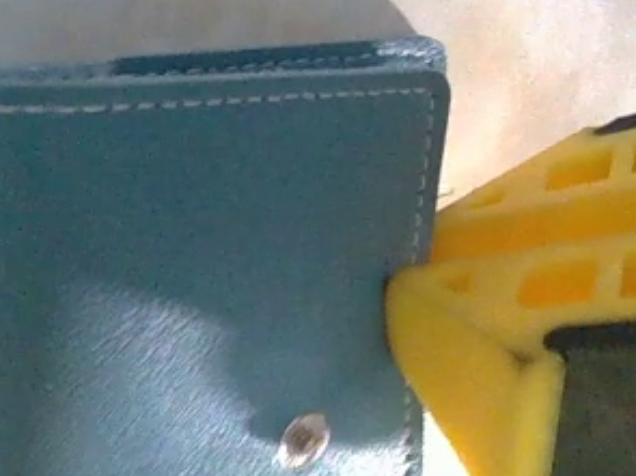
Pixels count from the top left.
Prompt: how much further back is pixel (587, 89) compared to pixel (402, 186)
Answer in a sentence.
Response: From the camera, pixel (587, 89) is more distant than pixel (402, 186) by 5.0cm.

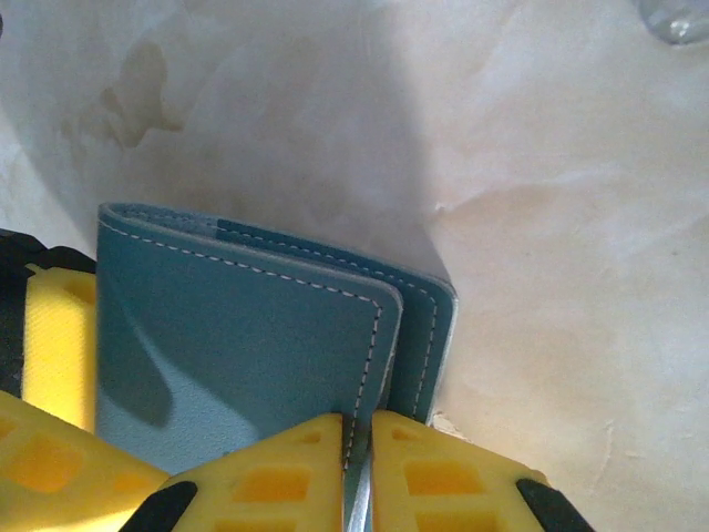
Prompt: how much further back is pixel (134, 449) compared to pixel (694, 345)
Answer in a sentence.
Response: From the camera, pixel (134, 449) is more distant than pixel (694, 345) by 5.4cm.

